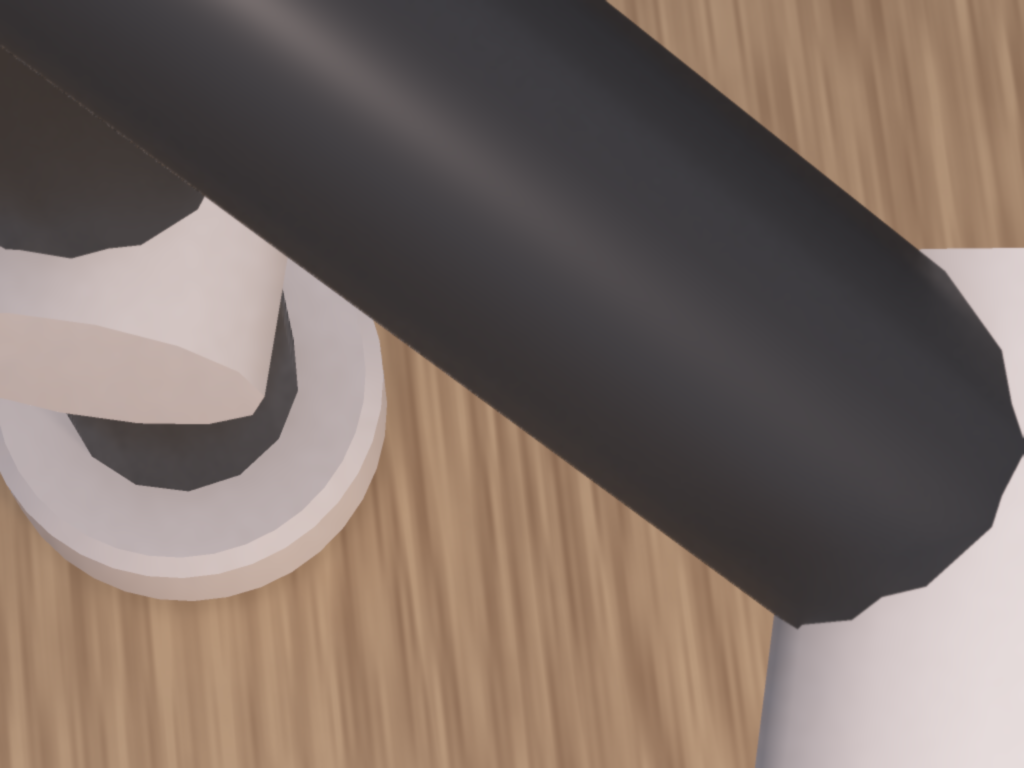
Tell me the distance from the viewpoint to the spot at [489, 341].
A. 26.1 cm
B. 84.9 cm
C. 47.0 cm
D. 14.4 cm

C.

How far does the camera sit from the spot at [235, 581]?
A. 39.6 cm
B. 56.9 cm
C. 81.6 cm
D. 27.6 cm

C.

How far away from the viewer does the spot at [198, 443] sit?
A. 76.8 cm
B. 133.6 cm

A.

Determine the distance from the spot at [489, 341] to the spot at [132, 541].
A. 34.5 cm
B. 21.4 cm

A.

